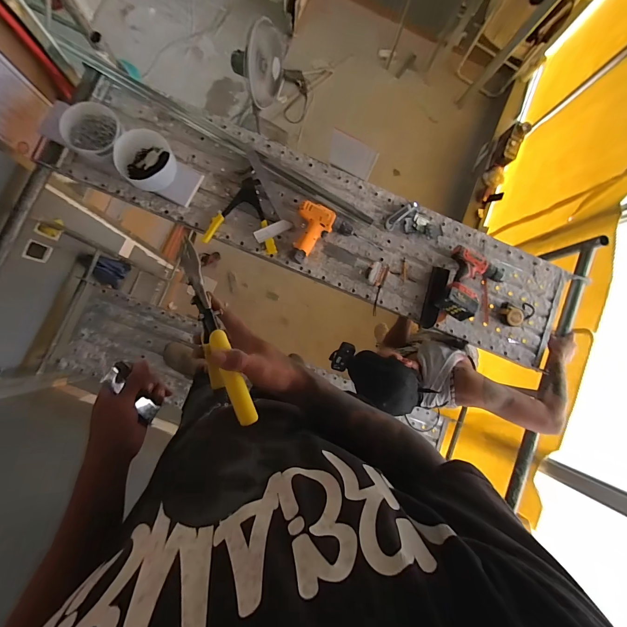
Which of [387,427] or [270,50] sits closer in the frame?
[387,427]

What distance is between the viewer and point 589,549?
1110 mm

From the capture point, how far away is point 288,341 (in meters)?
2.797

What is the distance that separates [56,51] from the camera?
98.9cm

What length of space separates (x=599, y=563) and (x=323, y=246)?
1.424m

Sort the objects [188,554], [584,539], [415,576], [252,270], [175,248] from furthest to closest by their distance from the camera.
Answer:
1. [252,270]
2. [175,248]
3. [584,539]
4. [188,554]
5. [415,576]

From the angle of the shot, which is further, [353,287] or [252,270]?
[252,270]

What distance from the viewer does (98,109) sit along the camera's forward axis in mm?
936

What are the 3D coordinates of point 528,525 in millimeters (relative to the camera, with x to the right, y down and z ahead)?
(821, 812, 1219)

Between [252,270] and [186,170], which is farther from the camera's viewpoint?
[252,270]

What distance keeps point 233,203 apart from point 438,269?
2.340 feet

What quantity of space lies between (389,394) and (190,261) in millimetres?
2173

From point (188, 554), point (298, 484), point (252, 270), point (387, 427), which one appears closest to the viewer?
point (188, 554)

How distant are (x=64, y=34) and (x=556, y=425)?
2265 millimetres

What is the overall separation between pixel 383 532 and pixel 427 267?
0.994 metres

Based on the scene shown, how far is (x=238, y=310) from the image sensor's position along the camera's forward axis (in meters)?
2.792

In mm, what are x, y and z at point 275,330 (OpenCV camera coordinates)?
(-335, 146, 2817)

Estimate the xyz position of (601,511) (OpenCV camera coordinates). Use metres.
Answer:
(0.941, 0.649, 1.041)

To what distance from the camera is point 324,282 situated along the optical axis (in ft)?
3.518

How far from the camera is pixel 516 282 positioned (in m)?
1.155

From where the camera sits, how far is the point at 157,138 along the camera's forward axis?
3.122 ft

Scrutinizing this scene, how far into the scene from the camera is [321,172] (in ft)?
3.577

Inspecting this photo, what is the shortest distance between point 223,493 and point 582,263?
4.936 feet
